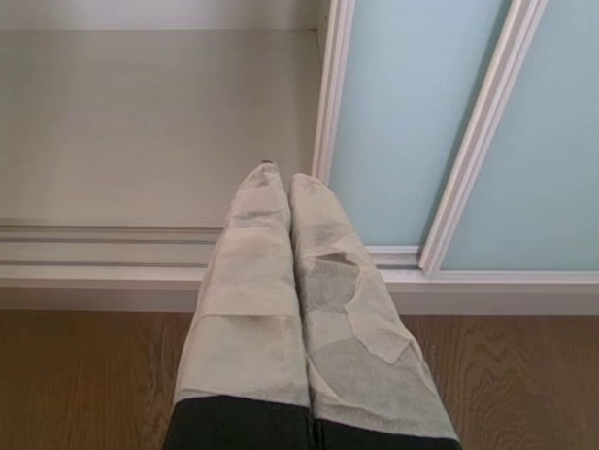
What is the distance between the spot at (192, 164) and the spot at (518, 363), measured point to point, in cm?
About 52.8 cm
Does the spot at (192, 164) appear closer to the camera than the spot at (396, 95) in this picture? True or false?
False
Could you estimate how far the track located at (9, 246) is from the camera, in cm?
About 82.4 cm
Identify the one closer to the camera: the spot at (194, 123) or the spot at (141, 23).
The spot at (194, 123)
what is distance of the spot at (518, 363) to the camera
[cm]
About 86.1 cm
camera to the spot at (566, 394) distance pls
[cm]
About 84.9 cm
How long would a straight line from the track located at (9, 246) to the spot at (141, 23) be, in cm?
About 51.6 cm
Please compute the straight-line distance between the spot at (194, 123) and the spot at (524, 76). [cm]
About 52.8 cm
